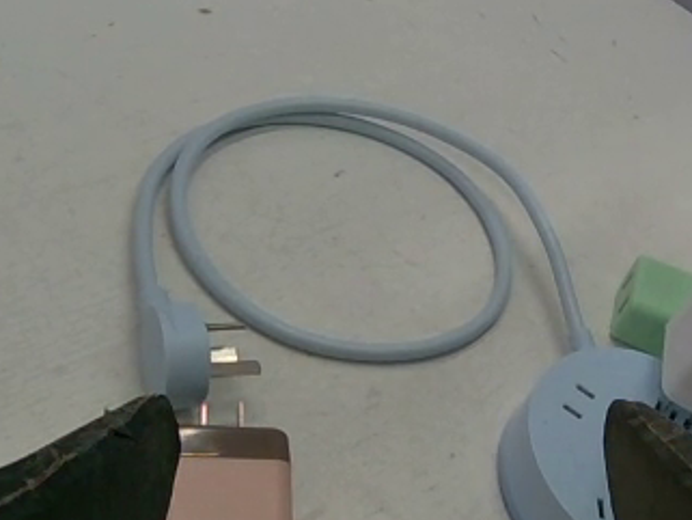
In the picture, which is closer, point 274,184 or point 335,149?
point 274,184

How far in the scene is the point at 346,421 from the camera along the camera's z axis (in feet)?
1.03

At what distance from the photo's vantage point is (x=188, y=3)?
492mm

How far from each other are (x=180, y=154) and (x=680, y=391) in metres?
0.24

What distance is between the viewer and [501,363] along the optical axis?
353mm

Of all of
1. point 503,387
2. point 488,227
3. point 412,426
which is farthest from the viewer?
point 488,227

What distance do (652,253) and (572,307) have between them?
9.7 centimetres

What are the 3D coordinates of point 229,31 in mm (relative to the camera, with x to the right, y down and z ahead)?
(-63, -125, 482)

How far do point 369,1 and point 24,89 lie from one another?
233 mm

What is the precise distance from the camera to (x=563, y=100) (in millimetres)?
524

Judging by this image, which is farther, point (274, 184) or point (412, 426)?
point (274, 184)

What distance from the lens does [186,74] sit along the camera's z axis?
1.453 ft

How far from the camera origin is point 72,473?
10.9cm

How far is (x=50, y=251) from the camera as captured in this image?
0.34 m

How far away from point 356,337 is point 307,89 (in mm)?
169

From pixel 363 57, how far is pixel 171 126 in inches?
5.43

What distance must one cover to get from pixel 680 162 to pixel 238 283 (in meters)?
0.30

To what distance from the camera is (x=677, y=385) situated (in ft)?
0.97

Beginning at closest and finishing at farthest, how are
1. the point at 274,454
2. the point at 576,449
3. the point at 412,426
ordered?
1. the point at 274,454
2. the point at 576,449
3. the point at 412,426

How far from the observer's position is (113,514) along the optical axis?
12.2 centimetres

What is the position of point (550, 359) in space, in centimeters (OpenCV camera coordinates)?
(9.0, 4.3, 36.2)

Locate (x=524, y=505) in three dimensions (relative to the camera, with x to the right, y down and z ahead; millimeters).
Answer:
(63, 87, 290)

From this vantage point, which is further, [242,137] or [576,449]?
[242,137]
